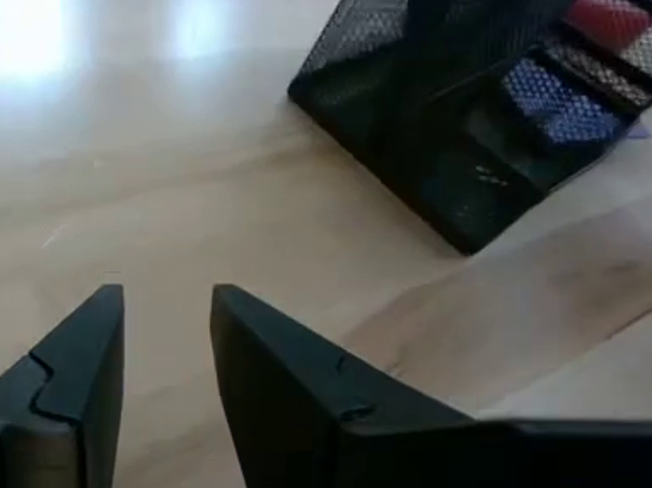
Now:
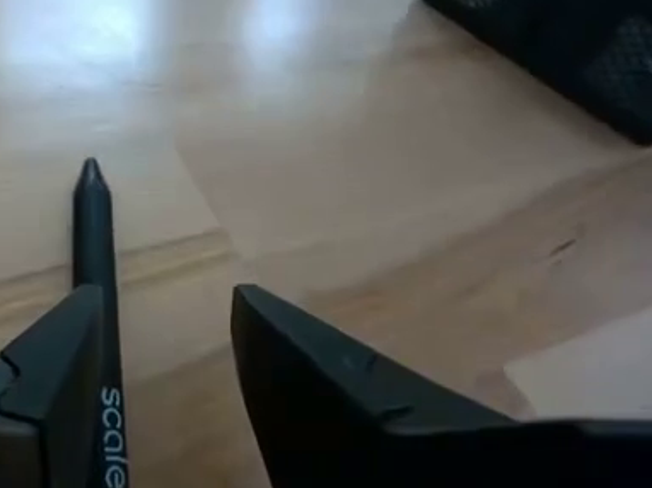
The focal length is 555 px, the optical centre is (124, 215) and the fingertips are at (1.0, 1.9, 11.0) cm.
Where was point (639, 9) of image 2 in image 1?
[472, 109]
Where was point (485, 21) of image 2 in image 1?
[343, 124]
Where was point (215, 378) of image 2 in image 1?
out of view
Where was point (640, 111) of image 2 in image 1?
[469, 223]
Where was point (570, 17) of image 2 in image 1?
[414, 124]
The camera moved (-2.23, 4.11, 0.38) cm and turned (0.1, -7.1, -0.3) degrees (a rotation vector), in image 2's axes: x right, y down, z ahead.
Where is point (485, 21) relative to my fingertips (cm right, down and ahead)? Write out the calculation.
Match in image 1: (343, 124)
Lens distortion: small
Corrected for the turn = (343, 124) rotated by (-0.1, 7.1, 0.3) degrees = (427, 121)
Disparity in y = 121 - 21 = 100 px
Pixels from centre = 121 - 215 = -94 px
Depth = (focal length * move down - pixels from centre * move ahead) / disparity = (555 * 4.11 - (-94) * 0.38) / 100 = (2281.05 - (-35.72)) / 100 = 2316.77 / 100 = 23.2 cm
Right of the camera: about 15.3 cm
Down from the camera: about -8.3 cm
From the fingertips = (right, down, depth) - fingertips = (15.3, -8.3, 23.2) - (1.0, 1.9, 11.0) = (14.3, -10.2, 12.2) cm
If I closed now, would that point be between the fingertips? no
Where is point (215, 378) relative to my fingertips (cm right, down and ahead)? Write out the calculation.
Match in image 1: out of view, so can't triangulate
Depth: about 12.2 cm
Right of the camera = (x - centre x) * depth / focal length = (215 - 124) * 12.2 / 555 = 2.0 cm
Down from the camera = (y - centre y) * depth / focal length = (378 - 215) * 12.2 / 555 = 3.6 cm
From the fingertips = (right, down, depth) - fingertips = (2.0, 3.6, 12.2) - (1.0, 1.9, 11.0) = (1.0, 1.7, 1.2) cm
If I closed now, would that point be between the fingertips? no
